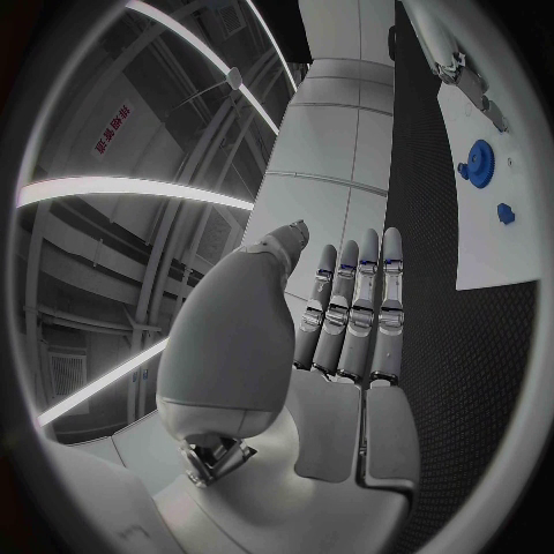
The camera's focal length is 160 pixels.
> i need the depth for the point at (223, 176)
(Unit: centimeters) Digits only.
200.9
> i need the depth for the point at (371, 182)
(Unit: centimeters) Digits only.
102.7
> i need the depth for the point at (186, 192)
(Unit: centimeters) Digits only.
117.2
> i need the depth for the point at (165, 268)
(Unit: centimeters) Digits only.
163.1
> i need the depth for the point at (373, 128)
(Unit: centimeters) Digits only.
102.6
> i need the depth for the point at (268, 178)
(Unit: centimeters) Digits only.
134.7
